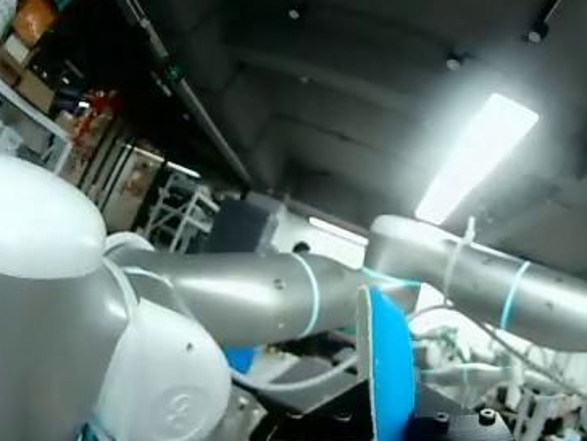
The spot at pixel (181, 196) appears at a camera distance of 433.6 centimetres.
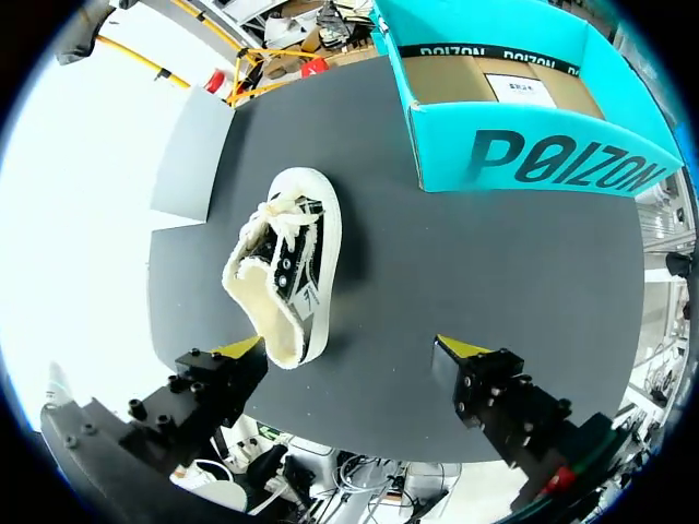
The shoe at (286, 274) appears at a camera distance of 22.5 centimetres.
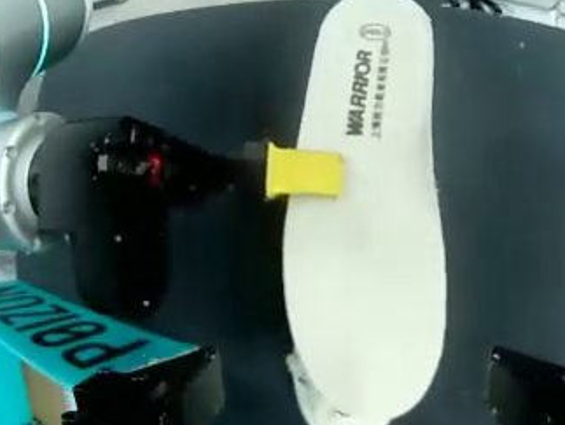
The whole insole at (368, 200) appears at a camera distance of 18.1 centimetres.
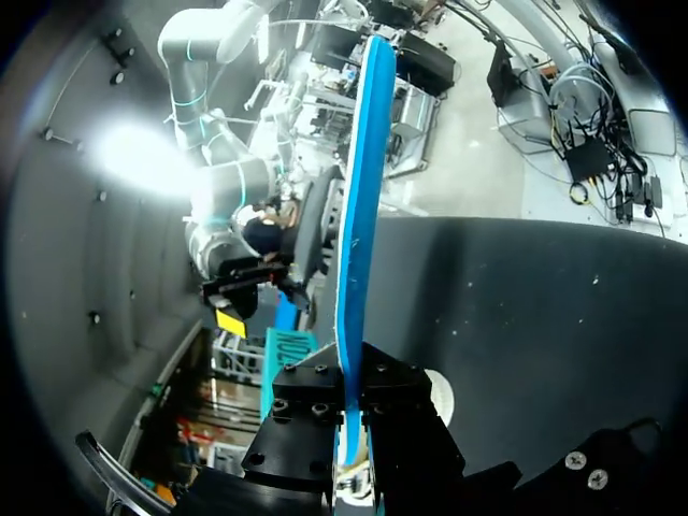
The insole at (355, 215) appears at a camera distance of 6.9 centimetres.
